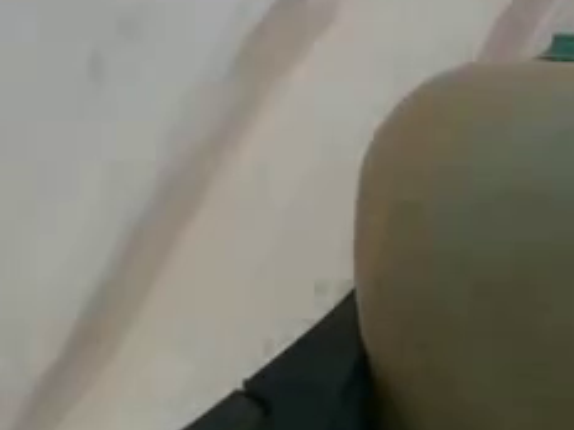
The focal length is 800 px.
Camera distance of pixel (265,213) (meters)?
0.189
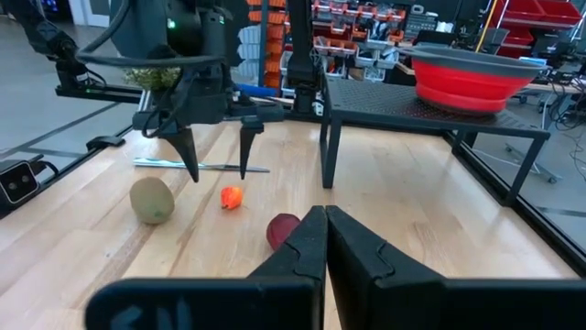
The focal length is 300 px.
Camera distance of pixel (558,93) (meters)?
2.103
